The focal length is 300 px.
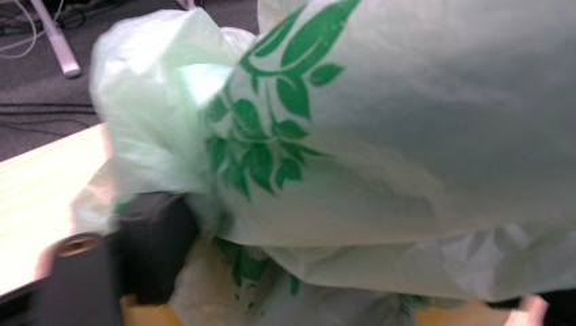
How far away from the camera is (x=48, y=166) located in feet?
1.054

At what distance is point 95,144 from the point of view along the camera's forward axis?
0.346m

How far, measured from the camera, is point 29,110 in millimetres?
1219

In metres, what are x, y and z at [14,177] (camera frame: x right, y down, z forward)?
(-0.289, 0.015, 0.310)

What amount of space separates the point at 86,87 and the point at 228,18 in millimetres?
950

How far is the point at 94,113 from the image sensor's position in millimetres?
1244

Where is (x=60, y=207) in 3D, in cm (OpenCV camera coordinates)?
(-22.8, 4.4, 29.3)

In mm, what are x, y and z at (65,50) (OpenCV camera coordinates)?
(-1088, -551, 1433)

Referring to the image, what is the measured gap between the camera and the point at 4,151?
1083 mm

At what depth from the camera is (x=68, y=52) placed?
1431mm

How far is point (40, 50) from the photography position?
146.9cm

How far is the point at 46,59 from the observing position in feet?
4.709

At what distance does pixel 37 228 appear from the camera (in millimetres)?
276

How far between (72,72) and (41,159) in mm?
1324

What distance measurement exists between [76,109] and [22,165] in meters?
1.136
